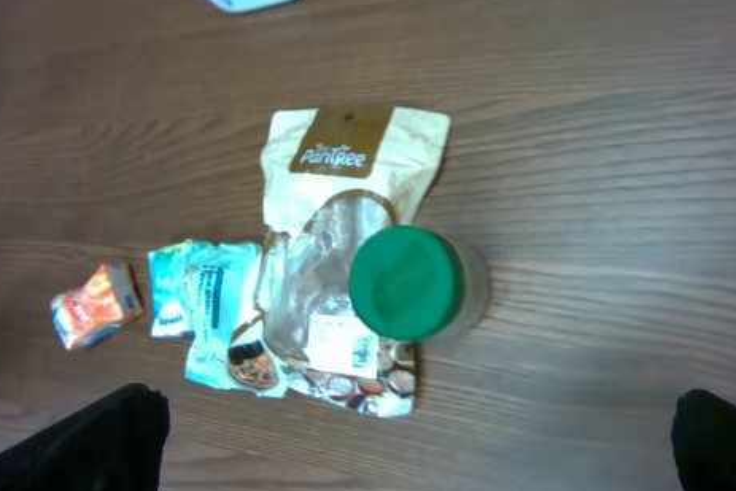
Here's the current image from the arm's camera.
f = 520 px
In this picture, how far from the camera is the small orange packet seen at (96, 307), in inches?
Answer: Approximately 17.5 inches.
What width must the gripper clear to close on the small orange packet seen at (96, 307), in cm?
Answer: Approximately 4.6 centimeters.
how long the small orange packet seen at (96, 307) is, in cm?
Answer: Approximately 7.6 centimeters.
